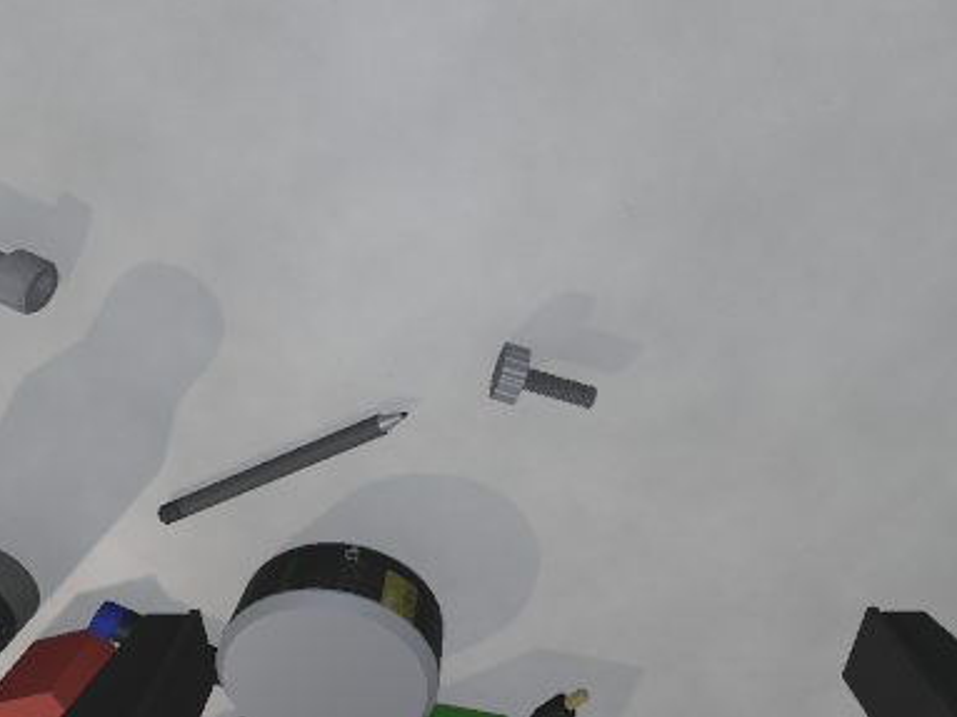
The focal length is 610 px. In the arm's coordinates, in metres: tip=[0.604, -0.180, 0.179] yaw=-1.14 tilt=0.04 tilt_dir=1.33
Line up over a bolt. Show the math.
Bolt: pixel (525, 378)
Where the gripper would land: (506, 384)
Gap right in the picture ≈ 0.006 m
Gap up in the picture ≈ -0.001 m
Picture right, in the arm's axes = (cos(yaw), sin(yaw)) = (cos(-1.14), sin(-1.14)) = (0.418, -0.909)
Picture up, in the arm's axes = (-sin(yaw), cos(yaw)) = (0.909, 0.418)
Move = gap right × picture right + gap up × picture up = 0.006 × (0.418, -0.909) + (-0.001) × (0.909, 0.418) = (0.002, -0.006) m
Target = tip + move = (0.604, -0.180) + (0.002, -0.006) = (0.606, -0.186) m
Distance to move = √(0.002² + (-0.006)²) = 0.006 m
Lined up to begin with (within 0.02 m)? 0.006 < 0.02, so yes
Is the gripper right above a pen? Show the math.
Pen: pixel (278, 465)
Where the gripper would land: (506, 384)
Gap right in the picture ≈ -0.082 m
Gap up in the picture ≈ -0.037 m
Picture right, in the arm's axes = (cos(yaw), sin(yaw)) = (cos(-1.14), sin(-1.14)) = (0.418, -0.909)
Picture up, in the arm's axes = (-sin(yaw), cos(yaw)) = (0.909, 0.418)
Move = gap right × picture right + gap up × picture up = -0.082 × (0.418, -0.909) + (-0.037) × (0.909, 0.418) = (-0.068, 0.059) m
Target = tip + move = (0.604, -0.180) + (-0.068, 0.059) = (0.536, -0.121) m
Distance to move = √((-0.068)² + 0.059²) = 0.090 m
Lined up (within 0.02 m)? 0.090 ≥ 0.02, so no
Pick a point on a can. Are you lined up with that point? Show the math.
Can: pixel (333, 648)
Where the gripper would land: (506, 384)
Gap right in the picture ≈ -0.061 m
Gap up in the picture ≈ -0.097 m
Picture right, in the arm's axes = (cos(yaw), sin(yaw)) = (cos(-1.14), sin(-1.14)) = (0.418, -0.909)
Picture up, in the arm's axes = (-sin(yaw), cos(yaw)) = (0.909, 0.418)
Move = gap right × picture right + gap up × picture up = -0.061 × (0.418, -0.909) + (-0.097) × (0.909, 0.418) = (-0.114, 0.015) m
Target = tip + move = (0.604, -0.180) + (-0.114, 0.015) = (0.490, -0.165) m
Distance to move = √((-0.114)² + 0.015²) = 0.115 m
Lined up (within 0.02 m)? 0.115 ≥ 0.02, so no
